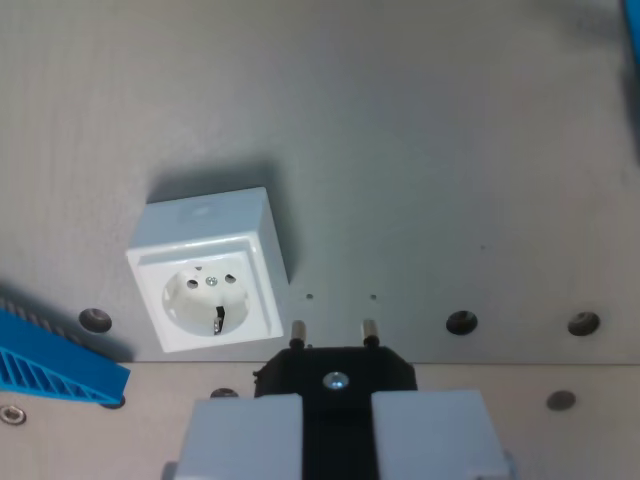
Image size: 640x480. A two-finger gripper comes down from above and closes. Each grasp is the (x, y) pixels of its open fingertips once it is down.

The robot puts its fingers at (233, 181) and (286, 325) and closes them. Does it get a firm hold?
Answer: Yes

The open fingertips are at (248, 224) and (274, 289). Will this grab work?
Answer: No

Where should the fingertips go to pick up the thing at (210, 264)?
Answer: [[127, 239], [300, 289]]

